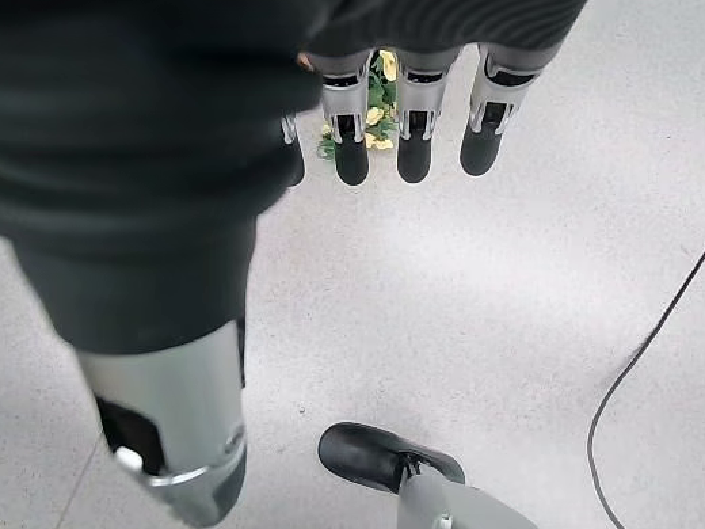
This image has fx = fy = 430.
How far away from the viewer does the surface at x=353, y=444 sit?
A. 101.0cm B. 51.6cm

B. 51.6cm

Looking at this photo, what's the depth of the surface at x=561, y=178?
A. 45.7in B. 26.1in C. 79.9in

B. 26.1in

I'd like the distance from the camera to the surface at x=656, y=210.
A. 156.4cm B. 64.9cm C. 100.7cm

B. 64.9cm

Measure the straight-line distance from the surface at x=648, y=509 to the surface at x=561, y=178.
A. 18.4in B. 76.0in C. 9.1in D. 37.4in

A. 18.4in

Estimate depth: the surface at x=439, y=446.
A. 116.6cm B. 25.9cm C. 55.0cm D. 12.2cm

C. 55.0cm

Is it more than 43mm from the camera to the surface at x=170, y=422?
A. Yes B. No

A. Yes

